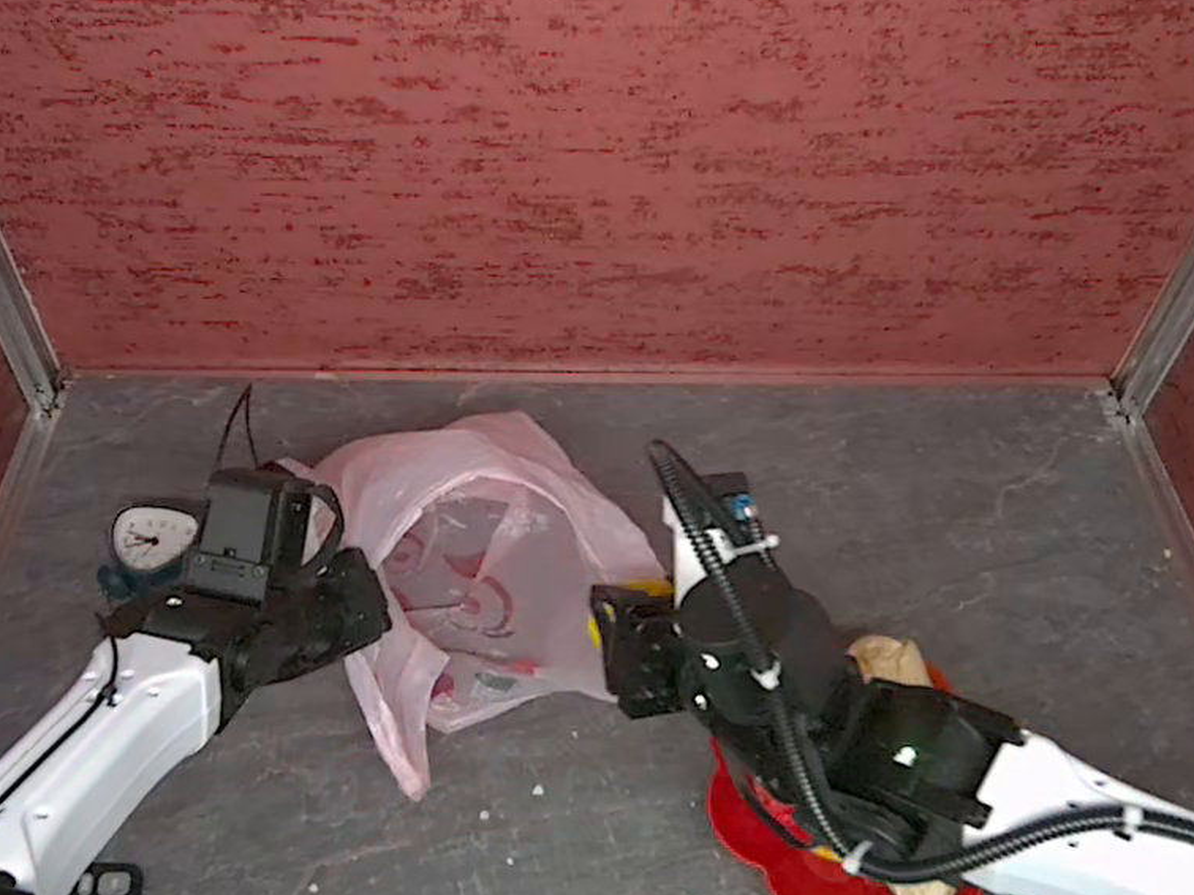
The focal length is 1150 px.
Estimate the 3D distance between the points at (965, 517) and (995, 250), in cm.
26.8
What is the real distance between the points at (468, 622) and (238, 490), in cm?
38.6
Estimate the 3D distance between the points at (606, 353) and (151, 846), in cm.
66.9
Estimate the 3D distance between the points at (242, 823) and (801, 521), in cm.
59.0
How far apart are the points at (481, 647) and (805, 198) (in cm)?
52.1
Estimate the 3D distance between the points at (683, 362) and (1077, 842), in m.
0.826
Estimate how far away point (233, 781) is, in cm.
94.3
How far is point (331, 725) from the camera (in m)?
0.980
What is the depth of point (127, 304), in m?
1.199
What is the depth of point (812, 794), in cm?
53.9
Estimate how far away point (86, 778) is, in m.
0.512
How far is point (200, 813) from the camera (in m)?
0.928
